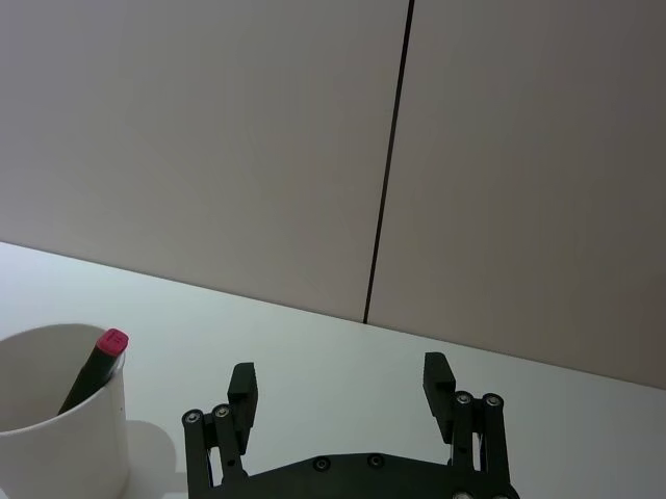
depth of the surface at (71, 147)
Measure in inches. Looks like 18.0 in.
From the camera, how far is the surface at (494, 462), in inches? Approximately 5.1 in.
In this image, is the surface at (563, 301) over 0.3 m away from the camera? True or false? true
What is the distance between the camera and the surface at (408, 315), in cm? 44.7 cm.
